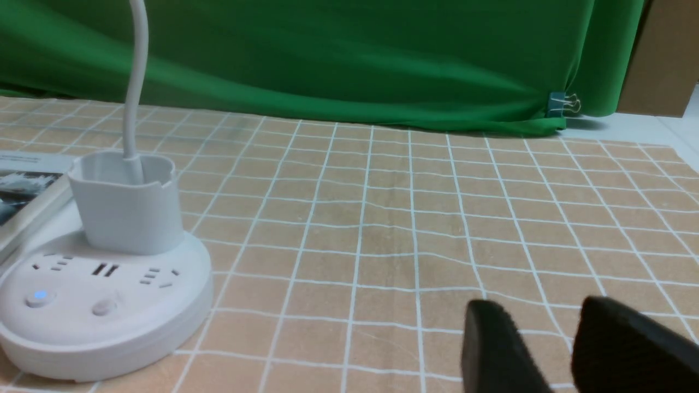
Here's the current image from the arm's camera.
the surface at 21,246 range from camera (cm): 37.6
the surface at 7,182 depth (from camera) (cm): 41.3
camera-to-surface at 136,182 distance (cm): 33.7
the surface at 134,302 observed depth (cm): 30.8
the surface at 268,105 depth estimate (cm): 64.9
greater camera distance (the surface at 417,115, the surface at 111,189): surface at 417,115
the surface at 7,182 ↔ the surface at 417,115 distance (cm): 43.7
line length the surface at 134,302 to the surface at 268,105 (cm): 39.2
